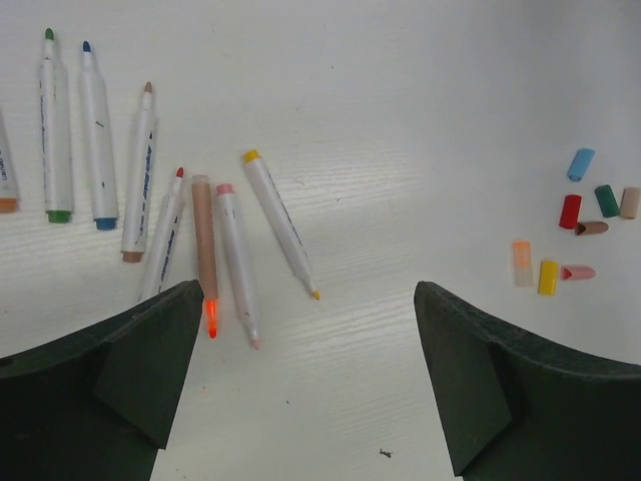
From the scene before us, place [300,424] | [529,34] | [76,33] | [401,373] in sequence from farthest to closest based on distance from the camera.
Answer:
[529,34] > [401,373] > [300,424] > [76,33]

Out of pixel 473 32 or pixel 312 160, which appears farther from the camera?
pixel 473 32

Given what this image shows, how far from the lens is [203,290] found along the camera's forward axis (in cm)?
25.4

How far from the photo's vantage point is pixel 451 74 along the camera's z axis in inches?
12.47

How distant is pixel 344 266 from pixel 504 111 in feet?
0.64

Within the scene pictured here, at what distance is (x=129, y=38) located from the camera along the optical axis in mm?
242

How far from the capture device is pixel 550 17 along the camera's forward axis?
0.35 metres

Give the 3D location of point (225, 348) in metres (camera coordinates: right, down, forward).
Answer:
(-0.066, 0.069, 0.263)

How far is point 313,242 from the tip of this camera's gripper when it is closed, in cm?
13.4

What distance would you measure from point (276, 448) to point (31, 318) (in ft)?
0.58

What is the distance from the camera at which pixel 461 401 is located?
104 millimetres

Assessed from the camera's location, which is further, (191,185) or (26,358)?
(191,185)

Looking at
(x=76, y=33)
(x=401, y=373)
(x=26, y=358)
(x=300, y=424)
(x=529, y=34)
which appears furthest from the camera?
(x=529, y=34)

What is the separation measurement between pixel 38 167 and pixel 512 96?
14.08 inches

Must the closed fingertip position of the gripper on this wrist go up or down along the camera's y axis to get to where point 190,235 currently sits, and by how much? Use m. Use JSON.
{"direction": "up", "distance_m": 0.023}

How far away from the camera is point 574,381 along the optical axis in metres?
0.06

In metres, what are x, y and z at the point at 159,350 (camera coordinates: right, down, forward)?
(-0.048, 0.030, 0.113)

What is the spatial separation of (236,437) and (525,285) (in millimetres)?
266

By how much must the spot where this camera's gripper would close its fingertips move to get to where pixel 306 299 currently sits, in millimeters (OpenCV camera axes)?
(-6, 22, 131)

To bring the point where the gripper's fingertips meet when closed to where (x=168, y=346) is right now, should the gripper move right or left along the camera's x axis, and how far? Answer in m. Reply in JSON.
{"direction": "left", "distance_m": 0.042}

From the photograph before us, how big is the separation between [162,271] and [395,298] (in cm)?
16.8

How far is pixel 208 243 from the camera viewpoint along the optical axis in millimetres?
252

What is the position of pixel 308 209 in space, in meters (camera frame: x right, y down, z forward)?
(-0.010, -0.026, 0.280)

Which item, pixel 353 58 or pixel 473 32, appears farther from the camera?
pixel 473 32

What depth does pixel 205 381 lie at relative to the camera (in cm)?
25.9

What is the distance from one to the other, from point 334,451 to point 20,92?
0.31 metres

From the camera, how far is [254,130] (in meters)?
0.27
